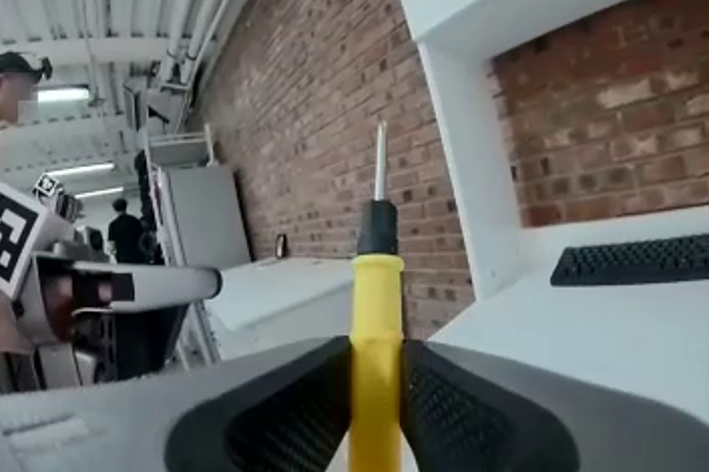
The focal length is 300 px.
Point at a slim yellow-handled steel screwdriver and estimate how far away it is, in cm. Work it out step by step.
Position in the image: (372, 358)
Edge pixels: (352, 325), (402, 325)
Apparent span = 402 - 352 = 50 px
Actual span ≈ 1.8 cm
Depth = focal length · actual span / apparent span = 300 · 1.8 / 50 = 10.8 cm
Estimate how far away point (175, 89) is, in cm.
274.9
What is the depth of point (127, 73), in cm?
256.1
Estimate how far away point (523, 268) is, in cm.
64.5
